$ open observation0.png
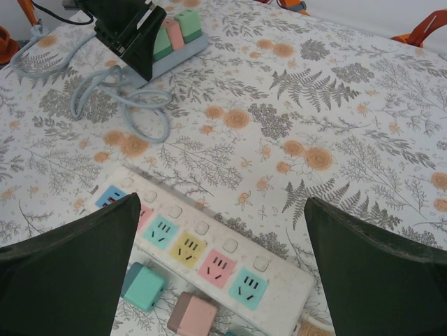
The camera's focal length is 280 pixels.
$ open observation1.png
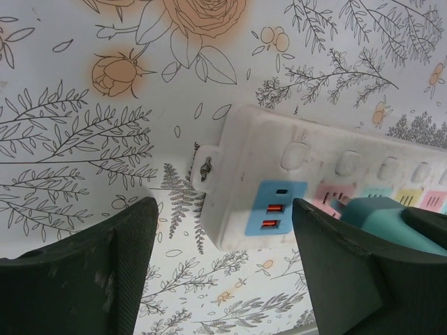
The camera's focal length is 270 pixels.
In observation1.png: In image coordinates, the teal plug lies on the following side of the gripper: right.
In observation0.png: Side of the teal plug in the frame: left.
